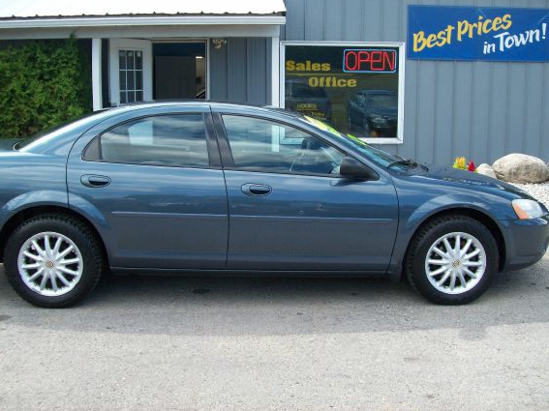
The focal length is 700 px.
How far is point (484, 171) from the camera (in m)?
10.676
